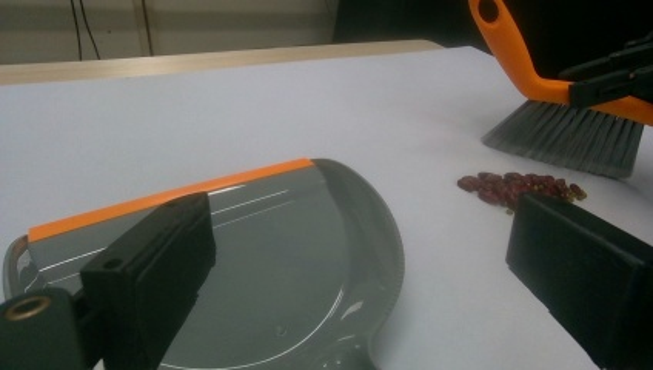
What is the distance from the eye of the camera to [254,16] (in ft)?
4.822

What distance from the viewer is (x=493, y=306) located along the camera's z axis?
194 millimetres

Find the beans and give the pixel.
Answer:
(521, 187)

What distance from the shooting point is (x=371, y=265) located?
202mm

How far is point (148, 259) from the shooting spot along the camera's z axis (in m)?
0.061

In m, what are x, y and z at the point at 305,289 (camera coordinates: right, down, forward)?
(-0.011, 0.056, 0.181)

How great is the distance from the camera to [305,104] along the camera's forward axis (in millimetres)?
345

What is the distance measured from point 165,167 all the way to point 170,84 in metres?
0.131

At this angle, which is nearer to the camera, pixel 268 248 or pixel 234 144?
pixel 268 248

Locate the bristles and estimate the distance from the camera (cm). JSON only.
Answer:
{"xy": [565, 137], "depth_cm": 38.5}

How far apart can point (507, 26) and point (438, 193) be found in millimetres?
155

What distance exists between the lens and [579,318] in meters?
0.071

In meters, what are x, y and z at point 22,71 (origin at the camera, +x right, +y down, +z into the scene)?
(-0.307, -0.114, 0.334)

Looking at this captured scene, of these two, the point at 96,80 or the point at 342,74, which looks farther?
the point at 342,74

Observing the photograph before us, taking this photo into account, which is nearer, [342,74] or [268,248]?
[268,248]

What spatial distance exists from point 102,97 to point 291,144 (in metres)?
0.172

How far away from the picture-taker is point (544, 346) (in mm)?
180

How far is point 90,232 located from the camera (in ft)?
0.586

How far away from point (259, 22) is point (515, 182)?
58.41 inches
